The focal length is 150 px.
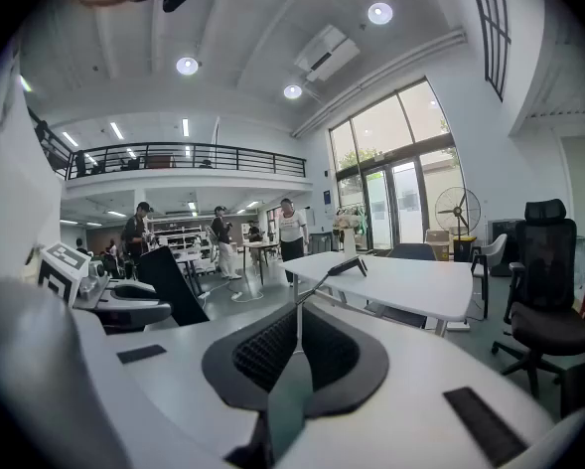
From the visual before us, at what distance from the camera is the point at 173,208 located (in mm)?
5549

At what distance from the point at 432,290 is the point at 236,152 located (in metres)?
5.336

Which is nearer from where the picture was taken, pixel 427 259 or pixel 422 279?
pixel 422 279

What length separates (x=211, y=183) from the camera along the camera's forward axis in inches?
149.55

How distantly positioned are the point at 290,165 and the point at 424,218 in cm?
466.6

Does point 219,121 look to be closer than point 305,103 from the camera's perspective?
Yes

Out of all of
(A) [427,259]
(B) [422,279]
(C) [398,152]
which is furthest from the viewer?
(C) [398,152]

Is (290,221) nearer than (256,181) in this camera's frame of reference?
Yes

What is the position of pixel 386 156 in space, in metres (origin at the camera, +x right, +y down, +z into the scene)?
(2.497, -2.087, 3.308)

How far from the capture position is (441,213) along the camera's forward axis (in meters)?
1.829

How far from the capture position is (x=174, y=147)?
338.1 cm

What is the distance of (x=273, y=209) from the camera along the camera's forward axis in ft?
22.318

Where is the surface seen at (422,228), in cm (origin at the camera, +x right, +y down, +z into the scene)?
(311.5, -14.4, 289.4)

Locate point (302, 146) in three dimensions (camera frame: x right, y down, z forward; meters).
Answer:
(0.385, -3.681, 5.745)

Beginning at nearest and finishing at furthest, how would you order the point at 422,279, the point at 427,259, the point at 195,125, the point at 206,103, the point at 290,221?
the point at 422,279 → the point at 427,259 → the point at 290,221 → the point at 206,103 → the point at 195,125

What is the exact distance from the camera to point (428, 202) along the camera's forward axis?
2.713 metres

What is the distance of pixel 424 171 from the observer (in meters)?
2.664

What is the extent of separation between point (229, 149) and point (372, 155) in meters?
4.362

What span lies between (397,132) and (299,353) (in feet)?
16.158

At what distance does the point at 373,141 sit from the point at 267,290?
4.725 m

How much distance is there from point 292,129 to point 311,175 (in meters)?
2.146

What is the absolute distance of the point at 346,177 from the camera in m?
4.545

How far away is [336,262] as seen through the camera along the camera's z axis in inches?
41.83
